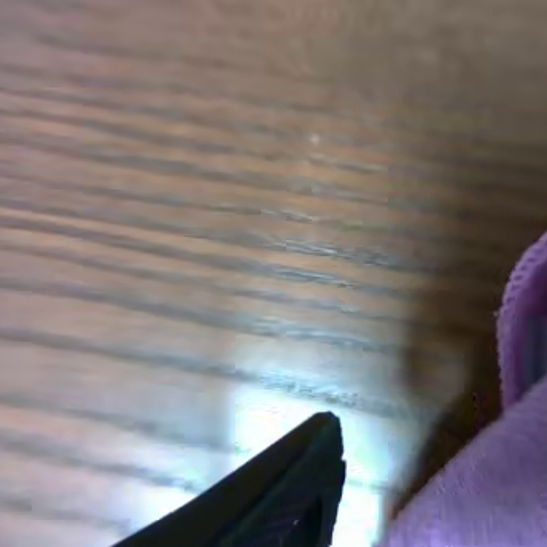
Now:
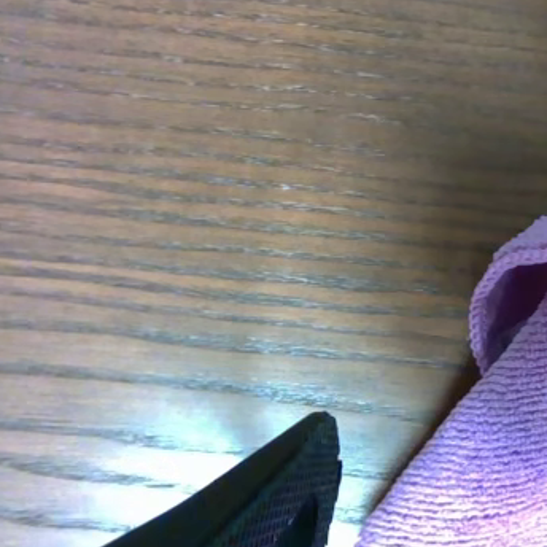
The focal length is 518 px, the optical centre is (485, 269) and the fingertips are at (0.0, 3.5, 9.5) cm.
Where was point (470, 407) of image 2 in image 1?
[513, 420]
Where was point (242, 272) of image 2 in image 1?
[259, 239]
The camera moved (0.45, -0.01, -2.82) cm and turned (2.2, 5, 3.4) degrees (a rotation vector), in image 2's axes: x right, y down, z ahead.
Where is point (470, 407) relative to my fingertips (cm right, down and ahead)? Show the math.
Match in image 1: (513, 420)
Lens distortion: small
Without the rotation = (513, 420) rotated by (-2.2, -5, -3.4) degrees = (477, 441)
Disparity in y = 441 - 407 = 34 px
Pixels from centre = 441 - 269 = 172 px
Depth = (focal length · move down - pixels from centre · move ahead) / disparity = (518 · (-0.01) - 172 · (-2.82)) / 34 = (-5.18 - (-485.04)) / 34 = 479.86 / 34 = 14.1 cm
Right of the camera = (x - centre x) · depth / focal length = (470 - 485) · 14.1 / 518 = -0.4 cm
Down from the camera = (y - centre y) · depth / focal length = (407 - 269) · 14.1 / 518 = 3.8 cm
Offset = (right, down, depth) - fingertips = (-0.4, 3.8, 14.1) - (0.0, 3.5, 9.5) = (-0.4, 0.3, 4.6) cm
Would closing now pinch that exact spot? no
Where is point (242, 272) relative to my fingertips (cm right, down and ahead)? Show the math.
Match in image 1: (259, 239)
Lens distortion: small
Without the rotation = (259, 239) rotated by (-2.2, -5, -3.4) degrees = (202, 273)
Disparity in x = 202 - 242 = -40 px
Pixels from centre = 202 - 485 = -283 px
Depth = (focal length · move right - pixels from centre · move ahead) / disparity = (518 · 0.45 - (-283) · (-2.82)) / (-40) = (233.1 - 798.06) / (-40) = -564.96 / (-40) = 14.1 cm
Right of the camera = (x - centre x) · depth / focal length = (242 - 485) · 14.1 / 518 = -6.6 cm
Down from the camera = (y - centre y) · depth / focal length = (272 - 269) · 14.1 / 518 = 0.1 cm
Offset = (right, down, depth) - fingertips = (-6.6, 0.1, 14.1) - (0.0, 3.5, 9.5) = (-6.6, -3.4, 4.6) cm
Would closing now pinch that exact spot? no
